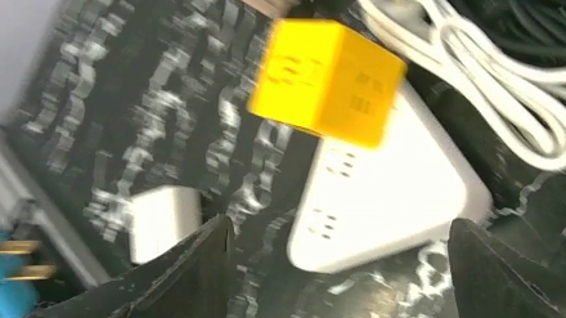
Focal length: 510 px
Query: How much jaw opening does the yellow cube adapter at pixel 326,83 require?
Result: 8.1 centimetres
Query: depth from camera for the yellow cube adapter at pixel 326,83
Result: 26.6 centimetres
